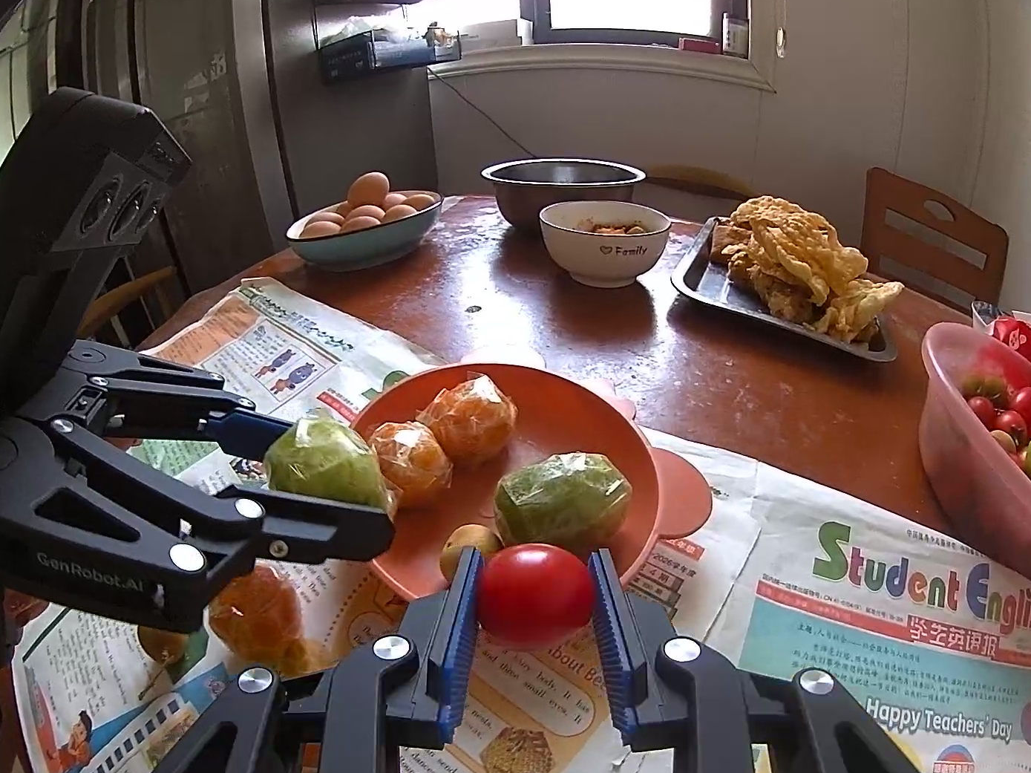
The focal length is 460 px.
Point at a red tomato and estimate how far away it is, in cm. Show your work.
Position in the image: (534, 586)
Endpoints: (537, 543), (537, 645)
Size in pixels = 645 - 543 = 102 px
Physical size: about 2.5 cm
Distance = focal length * physical size / size in pixels = 460 * 2.5 / 102 = 11.3 cm
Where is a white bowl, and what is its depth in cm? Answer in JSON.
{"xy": [604, 245], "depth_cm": 32.2}
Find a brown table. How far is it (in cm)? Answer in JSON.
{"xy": [725, 385], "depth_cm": 27.7}
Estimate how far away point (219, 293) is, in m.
0.434
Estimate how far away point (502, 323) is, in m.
0.334
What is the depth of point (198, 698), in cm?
13.6
